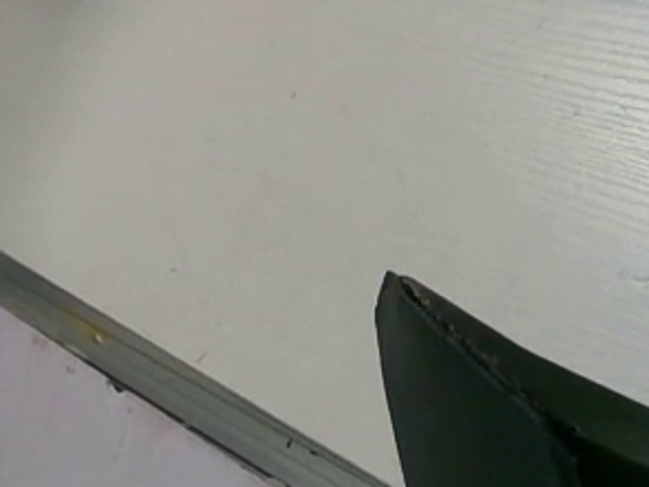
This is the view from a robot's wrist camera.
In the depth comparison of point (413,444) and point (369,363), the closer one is point (413,444).
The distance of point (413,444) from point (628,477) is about 6 centimetres.
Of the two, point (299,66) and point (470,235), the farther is point (299,66).
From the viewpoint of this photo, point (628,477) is 7 centimetres away.
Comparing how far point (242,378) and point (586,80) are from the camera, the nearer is point (586,80).
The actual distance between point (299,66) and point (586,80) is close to 13 centimetres.
